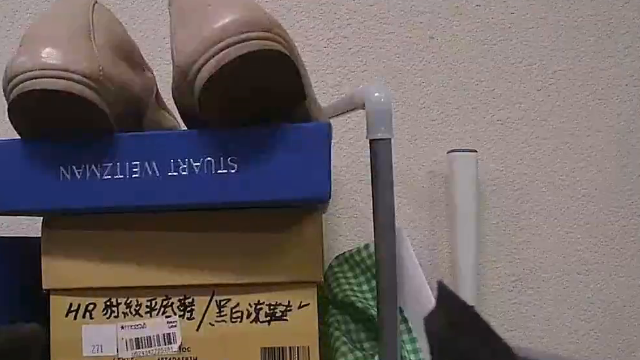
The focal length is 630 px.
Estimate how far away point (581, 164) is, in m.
0.665
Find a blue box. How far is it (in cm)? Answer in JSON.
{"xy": [248, 164], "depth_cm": 29.1}
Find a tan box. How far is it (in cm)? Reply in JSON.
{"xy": [242, 344], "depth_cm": 32.4}
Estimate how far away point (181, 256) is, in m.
0.322
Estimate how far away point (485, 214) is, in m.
0.662
